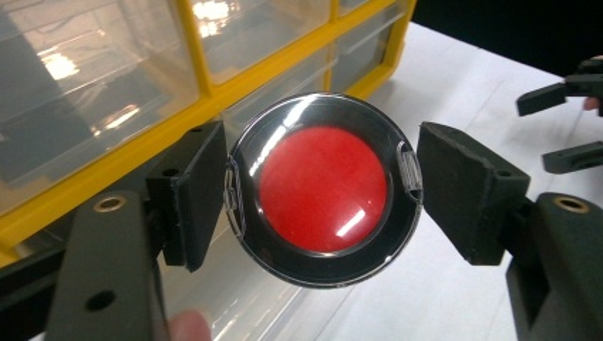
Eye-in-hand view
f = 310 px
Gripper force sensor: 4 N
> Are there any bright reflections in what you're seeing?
Yes, light glares off the clear plastic surfaces and the round case.
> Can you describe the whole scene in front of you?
A round black case with a clear rim and a red center sits between two black gripper jaws. Behind it is a yellow-framed unit with clear drawers, next to a white surface. Part of another dark device shows at the right edge, and a bit of a fingertip is visible at the bottom.
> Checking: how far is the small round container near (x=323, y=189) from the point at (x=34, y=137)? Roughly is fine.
About 13 cm
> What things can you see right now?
A round case, clear drawers in a yellow frame, black gripper jaws, a white surface
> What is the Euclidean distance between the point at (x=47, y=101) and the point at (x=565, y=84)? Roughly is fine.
About 40 cm
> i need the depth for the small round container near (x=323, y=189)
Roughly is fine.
About 9 cm
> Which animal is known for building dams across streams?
The beaver
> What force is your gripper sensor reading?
4 N
